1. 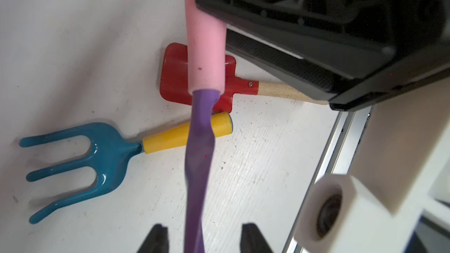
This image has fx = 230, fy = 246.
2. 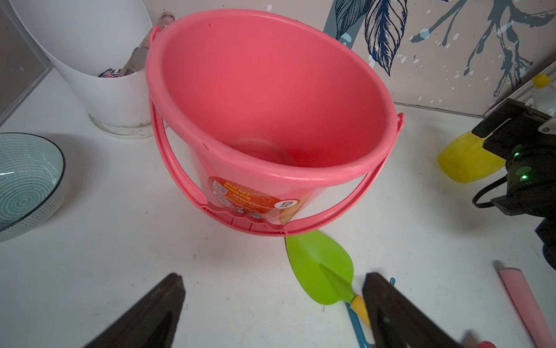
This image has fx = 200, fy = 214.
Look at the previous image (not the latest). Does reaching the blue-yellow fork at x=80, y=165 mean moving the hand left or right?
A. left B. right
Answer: A
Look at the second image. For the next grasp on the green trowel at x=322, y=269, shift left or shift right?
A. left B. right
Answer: B
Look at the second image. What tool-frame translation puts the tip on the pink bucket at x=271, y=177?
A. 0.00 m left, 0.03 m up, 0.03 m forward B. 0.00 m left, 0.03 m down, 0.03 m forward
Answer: A
